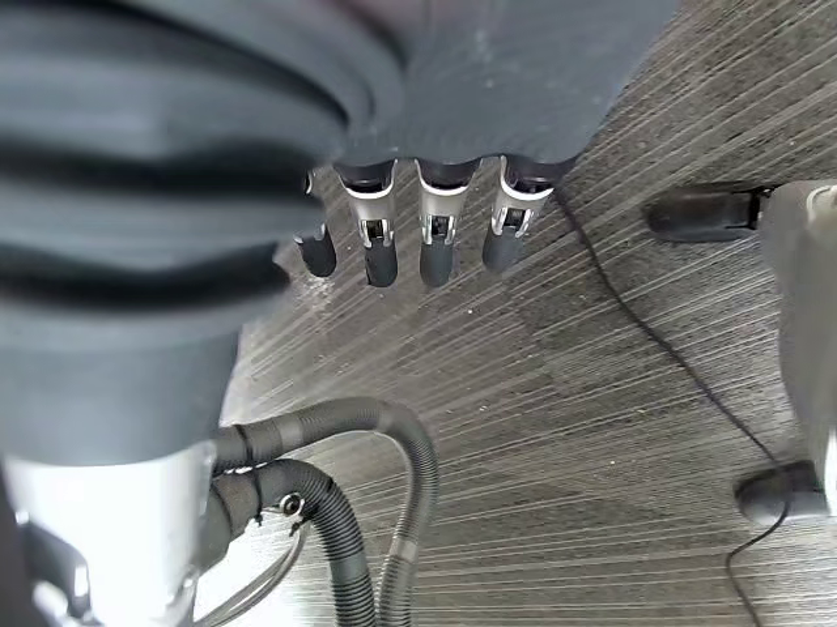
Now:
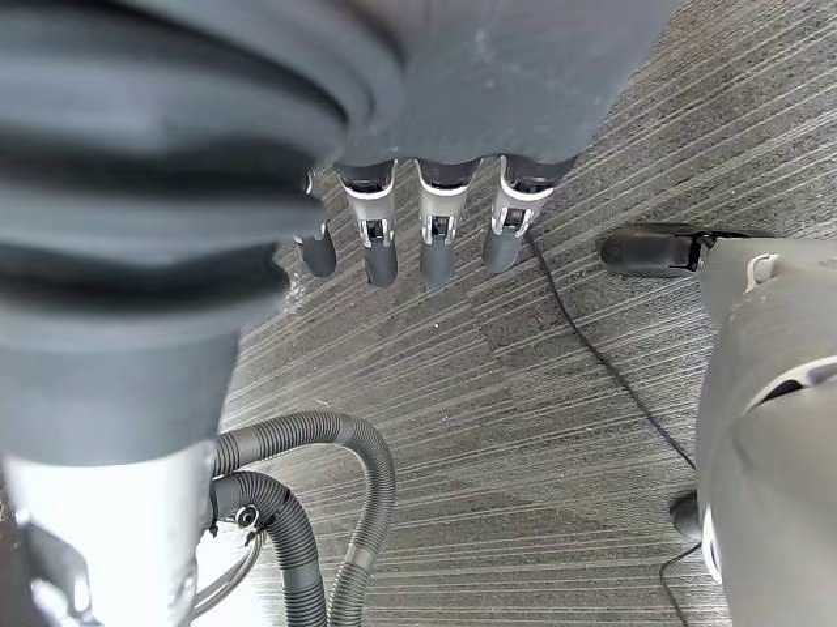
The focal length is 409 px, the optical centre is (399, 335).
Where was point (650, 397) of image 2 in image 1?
[709, 373]
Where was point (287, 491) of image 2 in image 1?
[329, 480]
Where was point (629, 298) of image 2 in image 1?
[681, 266]
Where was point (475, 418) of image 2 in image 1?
[515, 406]
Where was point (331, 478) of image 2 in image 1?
[366, 475]
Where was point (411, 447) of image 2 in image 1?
[447, 440]
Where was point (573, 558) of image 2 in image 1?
[627, 550]
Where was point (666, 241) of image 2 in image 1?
[720, 200]
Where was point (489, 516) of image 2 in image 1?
[534, 509]
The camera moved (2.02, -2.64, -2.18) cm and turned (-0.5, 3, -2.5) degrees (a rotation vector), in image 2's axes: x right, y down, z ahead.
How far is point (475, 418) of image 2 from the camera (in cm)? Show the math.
In image 1: (515, 406)
Lens distortion: small
Without the rotation = (515, 406) rotated by (0.5, -3, 2.5) degrees = (489, 406)
Shift in x = 489 - 475 = 14 px
Pixels from centre = 489 - 399 = 90 px
Depth = (focal length * move right - pixels from centre * move ahead) / shift = (409 * 2.02 - 90 * (-2.18)) / 14 = (826.18 - (-196.2)) / 14 = 1022.38 / 14 = 73.0 cm
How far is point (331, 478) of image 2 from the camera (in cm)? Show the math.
In image 1: (366, 475)
Lens distortion: small
Without the rotation = (366, 475) rotated by (0.5, -3, 2.5) degrees = (338, 470)
Shift in y = 470 - 478 = -8 px, too small to triangulate
Depth ≈ 95.9 cm
